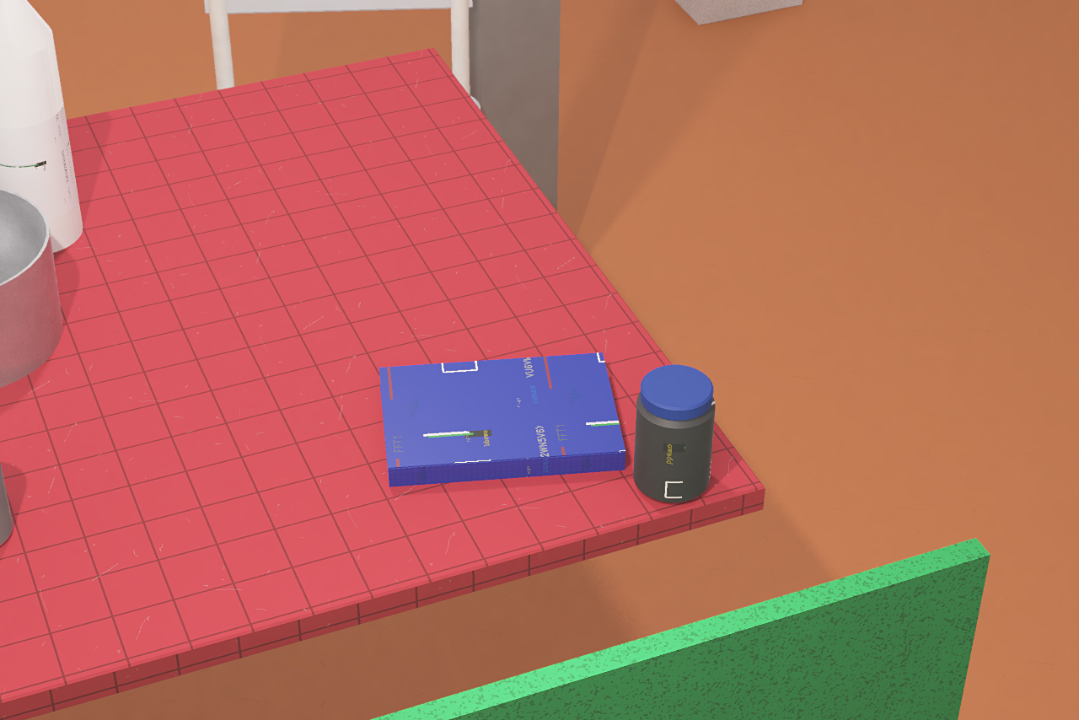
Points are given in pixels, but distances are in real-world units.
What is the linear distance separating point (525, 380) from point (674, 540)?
1277 millimetres

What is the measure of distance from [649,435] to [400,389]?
0.268m

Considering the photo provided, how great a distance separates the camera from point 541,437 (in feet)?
6.149

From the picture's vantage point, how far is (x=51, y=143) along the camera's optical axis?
207.0 cm

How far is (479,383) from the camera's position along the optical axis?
1.936m

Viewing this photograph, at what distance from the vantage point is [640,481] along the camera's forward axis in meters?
1.836

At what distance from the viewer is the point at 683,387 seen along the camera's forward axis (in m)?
1.790

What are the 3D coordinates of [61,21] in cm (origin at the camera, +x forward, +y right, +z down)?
(446.1, -104.8, -74.1)

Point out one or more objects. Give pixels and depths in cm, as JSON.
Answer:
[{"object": "jar", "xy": [673, 433], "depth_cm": 178.0}]

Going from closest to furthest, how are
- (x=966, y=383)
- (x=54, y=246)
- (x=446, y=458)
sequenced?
1. (x=446, y=458)
2. (x=54, y=246)
3. (x=966, y=383)

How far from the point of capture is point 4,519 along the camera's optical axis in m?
1.776

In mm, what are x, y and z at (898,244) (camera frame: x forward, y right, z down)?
(3812, 671, -217)

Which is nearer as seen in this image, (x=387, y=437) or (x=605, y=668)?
(x=605, y=668)

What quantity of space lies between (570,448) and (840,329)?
1.816 metres

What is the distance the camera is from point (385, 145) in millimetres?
2311

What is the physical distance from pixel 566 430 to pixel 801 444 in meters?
1.527

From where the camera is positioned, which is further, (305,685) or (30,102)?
(305,685)

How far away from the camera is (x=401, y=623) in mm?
3023
